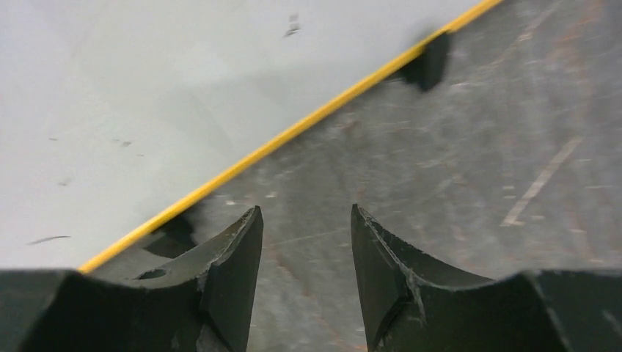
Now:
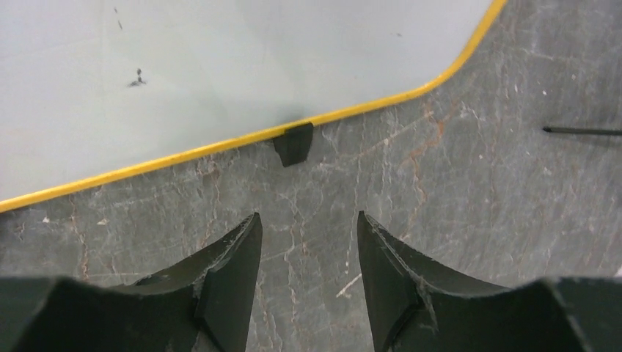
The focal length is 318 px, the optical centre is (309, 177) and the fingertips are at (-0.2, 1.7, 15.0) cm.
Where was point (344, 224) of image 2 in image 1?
[495, 145]
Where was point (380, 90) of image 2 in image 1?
out of view
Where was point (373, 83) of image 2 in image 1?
out of view
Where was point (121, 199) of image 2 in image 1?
[281, 170]
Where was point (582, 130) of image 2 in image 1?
out of view
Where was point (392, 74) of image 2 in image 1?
out of view
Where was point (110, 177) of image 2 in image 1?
[263, 151]
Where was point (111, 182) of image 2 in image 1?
[268, 156]
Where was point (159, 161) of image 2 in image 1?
[297, 126]
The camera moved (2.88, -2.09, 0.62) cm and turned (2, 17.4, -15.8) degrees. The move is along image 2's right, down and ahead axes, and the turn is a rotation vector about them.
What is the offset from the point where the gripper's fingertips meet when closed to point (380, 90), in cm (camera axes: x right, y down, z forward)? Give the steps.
Same point in image 1: out of view, so can't triangulate
Depth by eye ~ 15.1 cm
Right of the camera = (x - centre x) * depth / focal length = (380 - 309) * 15.1 / 318 = 3.4 cm
Down from the camera = (y - centre y) * depth / focal length = (90 - 177) * 15.1 / 318 = -4.1 cm
From the fingertips = (right, down, depth) - fingertips = (3.4, -4.1, 15.1) - (-0.2, 1.7, 15.0) = (3.6, -5.8, 0.1) cm
Between the fingers? no
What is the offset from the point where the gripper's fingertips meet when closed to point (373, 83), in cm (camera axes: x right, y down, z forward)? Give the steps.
Same point in image 1: out of view, so can't triangulate
Depth by eye ~ 14.5 cm
Right of the camera = (x - centre x) * depth / focal length = (373 - 309) * 14.5 / 318 = 2.9 cm
Down from the camera = (y - centre y) * depth / focal length = (83 - 177) * 14.5 / 318 = -4.3 cm
From the fingertips = (right, down, depth) - fingertips = (2.9, -4.3, 14.5) - (-0.2, 1.7, 15.0) = (3.1, -6.0, -0.5) cm
Between the fingers? no
